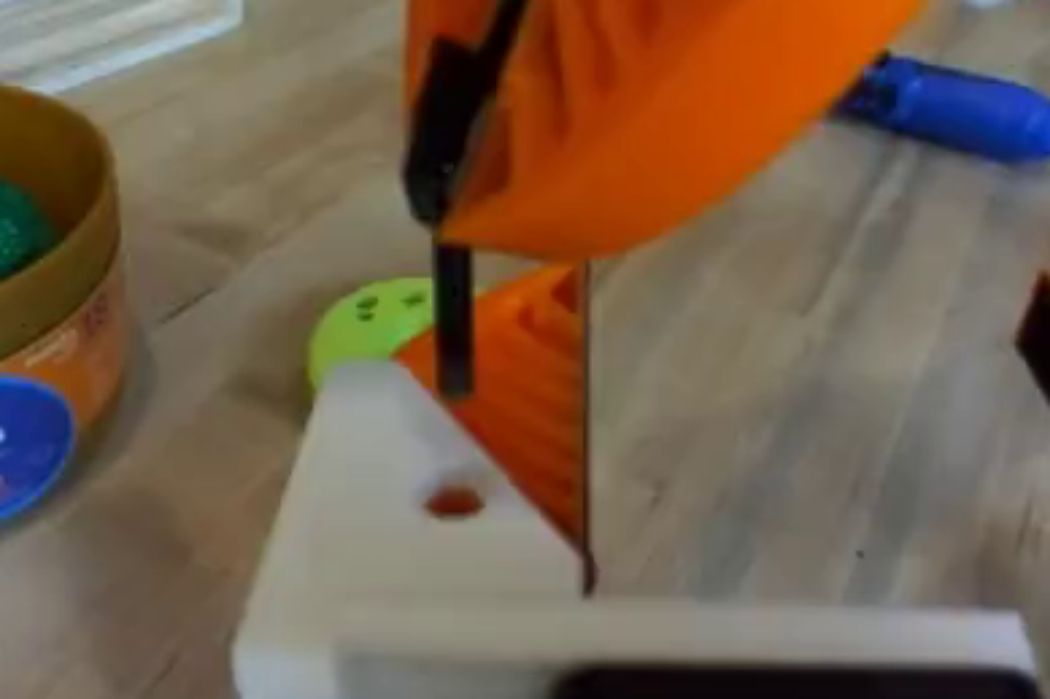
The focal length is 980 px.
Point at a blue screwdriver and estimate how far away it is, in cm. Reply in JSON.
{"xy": [981, 114], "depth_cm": 58.8}
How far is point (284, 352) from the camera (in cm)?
40.1
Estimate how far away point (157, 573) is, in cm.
31.4
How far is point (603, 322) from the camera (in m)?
0.44
